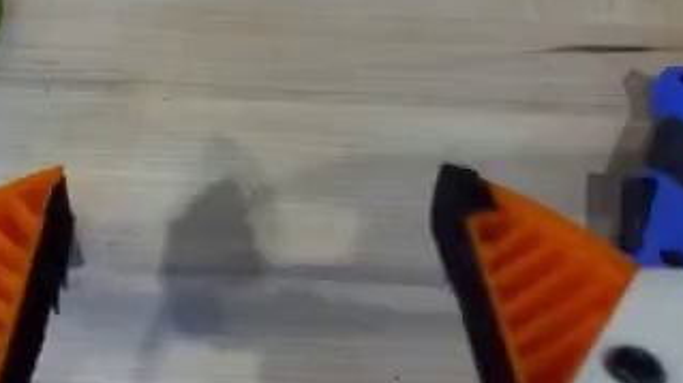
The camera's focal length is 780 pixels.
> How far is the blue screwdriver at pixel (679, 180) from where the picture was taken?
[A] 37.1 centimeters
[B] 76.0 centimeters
A
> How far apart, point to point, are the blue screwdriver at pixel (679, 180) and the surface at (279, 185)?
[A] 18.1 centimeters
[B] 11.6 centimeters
A
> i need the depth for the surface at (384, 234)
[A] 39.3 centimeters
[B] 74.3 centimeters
A
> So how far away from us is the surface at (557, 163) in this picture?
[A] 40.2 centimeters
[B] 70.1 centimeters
A
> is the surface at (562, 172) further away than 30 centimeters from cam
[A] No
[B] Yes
B
